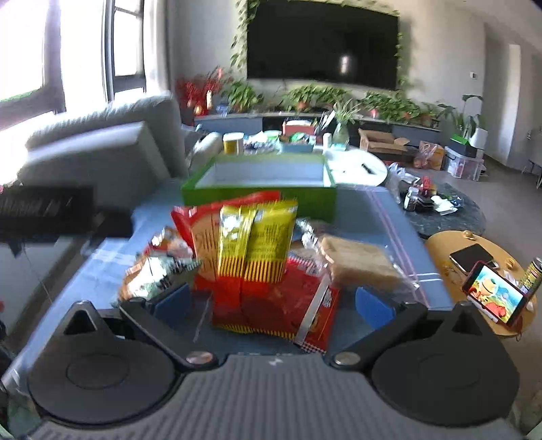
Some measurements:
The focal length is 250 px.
Comparing pixel (83, 116) and the yellow-and-red packets at (254, 247), the smaller distance from the camera belongs to the yellow-and-red packets at (254, 247).
Between the small wooden table at (443, 243) and pixel (256, 97), the one that lies farther from the camera is pixel (256, 97).
The actual distance between the small wooden table at (443, 243) and the yellow-and-red packets at (254, 247) is close to 55.9 cm.
The distance of pixel (233, 46) from pixel (128, 111) is about 210.2 cm.
Between pixel (125, 154) and pixel (179, 52), the one lying at greater depth is pixel (179, 52).
A string stretched from pixel (83, 116) to pixel (263, 108) would measure 209.3 cm.
By my estimate, pixel (263, 108) is 236.4 cm from the camera.
By my estimate, pixel (128, 111) is 53.4 cm from the camera.
